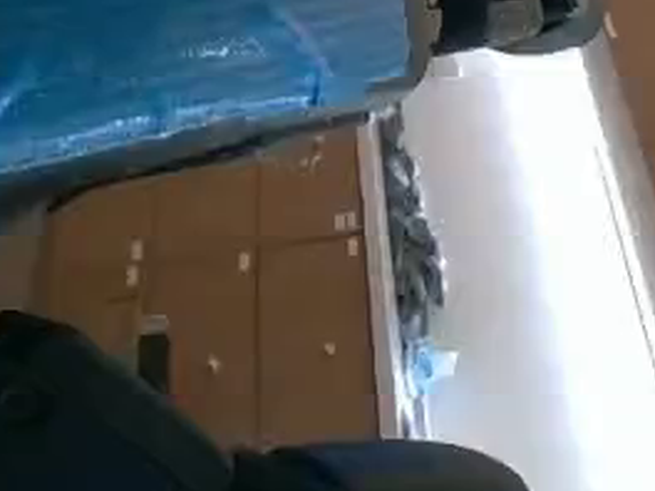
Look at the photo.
Input: Does pixel (256, 256) appear closer to the camera than pixel (512, 167) in this picture?
Output: yes
Input: How much distance lies between pixel (256, 256) and pixel (318, 336), point to point in metres? Leave out the unit.
Output: 0.26
Input: Looking at this photo, what's the depth of pixel (544, 127) in metres? Leave out the unit.
Output: 2.67
Input: does pixel (246, 256) exceed 4.8m in distance from the camera
Output: no
Input: Estimate the distance that separates pixel (544, 127) and pixel (246, 256). Answer in metres. Leave out the unit.
Output: 1.00
Input: What's the spatial distance between pixel (512, 167) and pixel (269, 216) in metres? Leave out the unit.
Output: 0.74
